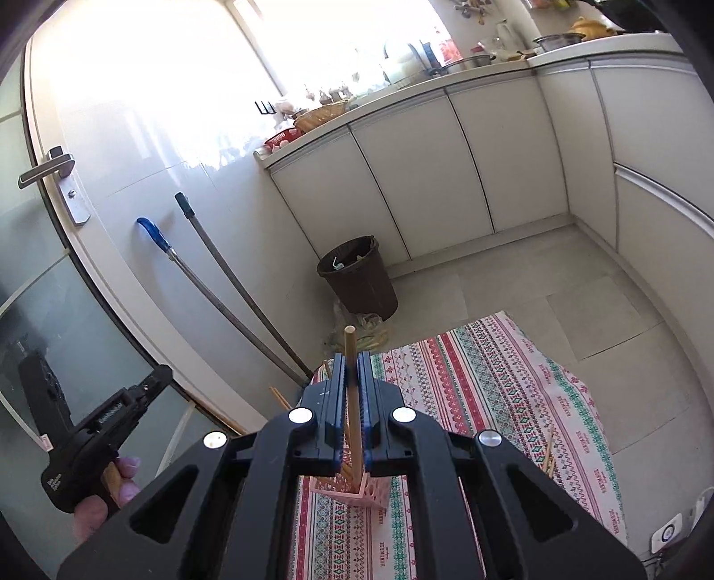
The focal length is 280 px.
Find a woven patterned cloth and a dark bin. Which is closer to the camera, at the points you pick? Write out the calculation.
Woven patterned cloth: pixel (479, 375), depth: about 42.2 cm
Dark bin: pixel (363, 284), depth: about 100.1 cm
Comparison: 42.2 < 100.1
Closer: woven patterned cloth
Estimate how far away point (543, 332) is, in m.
0.69
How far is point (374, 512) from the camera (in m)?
0.31
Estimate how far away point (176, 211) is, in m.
0.61
